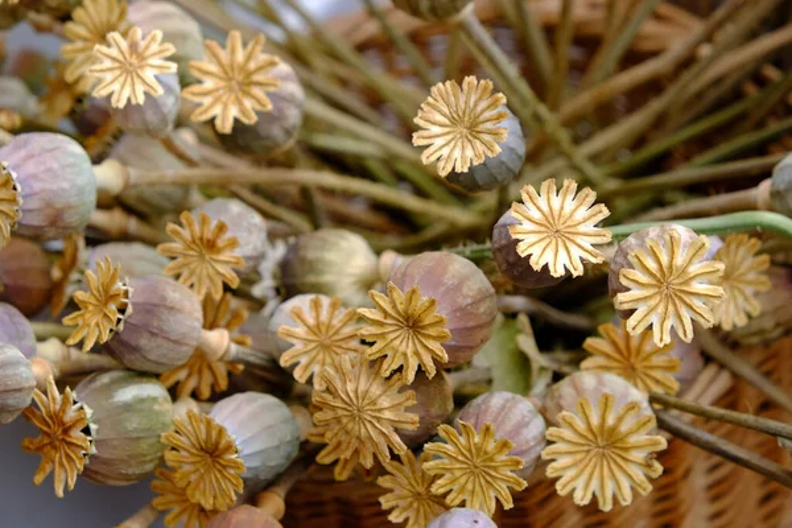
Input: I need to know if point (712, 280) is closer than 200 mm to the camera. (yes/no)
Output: No.
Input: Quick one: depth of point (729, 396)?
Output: 486 mm.
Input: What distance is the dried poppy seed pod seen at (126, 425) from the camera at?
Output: 414 mm.
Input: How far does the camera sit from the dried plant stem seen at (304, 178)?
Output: 483 mm.
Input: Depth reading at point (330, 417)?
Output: 401 mm.
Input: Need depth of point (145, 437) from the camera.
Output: 418 mm.
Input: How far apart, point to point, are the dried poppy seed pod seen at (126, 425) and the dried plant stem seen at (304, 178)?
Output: 116 mm.
